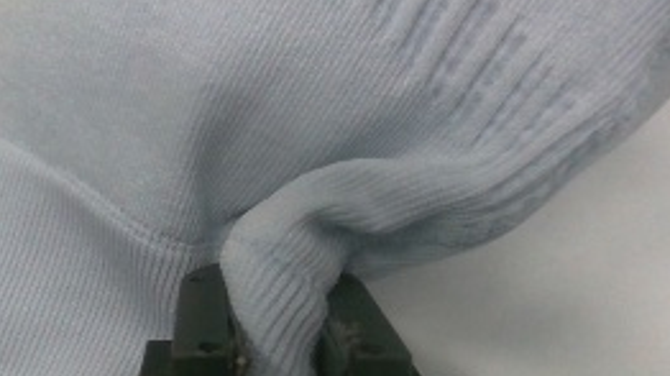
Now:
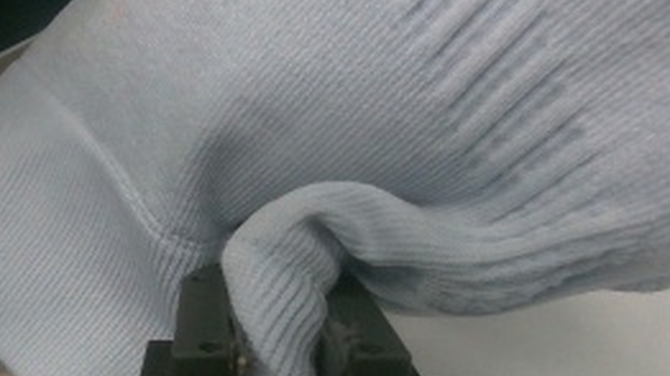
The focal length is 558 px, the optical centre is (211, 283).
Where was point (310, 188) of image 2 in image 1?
moved
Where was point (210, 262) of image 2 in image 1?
moved
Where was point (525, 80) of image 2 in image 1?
moved
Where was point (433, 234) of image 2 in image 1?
moved
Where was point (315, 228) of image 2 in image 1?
moved
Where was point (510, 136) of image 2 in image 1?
moved
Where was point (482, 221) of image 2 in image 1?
moved
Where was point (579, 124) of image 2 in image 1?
moved
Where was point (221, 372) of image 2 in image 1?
on the gripper
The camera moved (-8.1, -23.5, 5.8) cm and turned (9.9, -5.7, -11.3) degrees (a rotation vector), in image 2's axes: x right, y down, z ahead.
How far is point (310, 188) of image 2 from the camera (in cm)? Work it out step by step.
Same point in image 1: it moved, so can't triangulate
Estimated depth ~ 8.9 cm
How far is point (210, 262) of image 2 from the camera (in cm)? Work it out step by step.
Same point in image 1: it moved, so can't triangulate
Estimated depth ~ 11.1 cm
